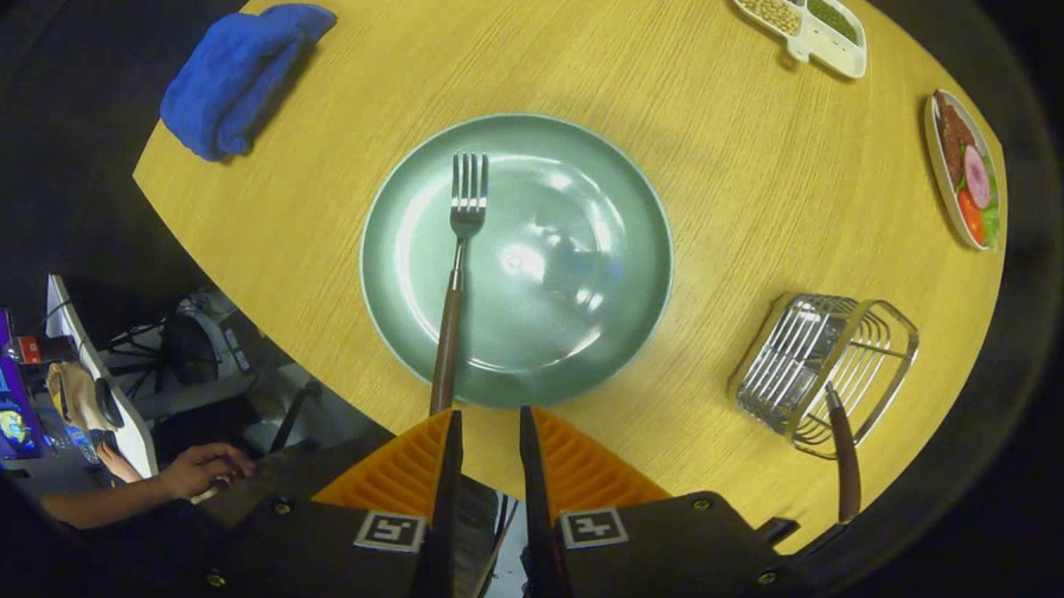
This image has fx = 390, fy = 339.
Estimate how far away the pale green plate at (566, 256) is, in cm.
25.8
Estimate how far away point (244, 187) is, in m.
0.334
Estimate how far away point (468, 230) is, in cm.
26.4
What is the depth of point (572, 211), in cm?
25.4
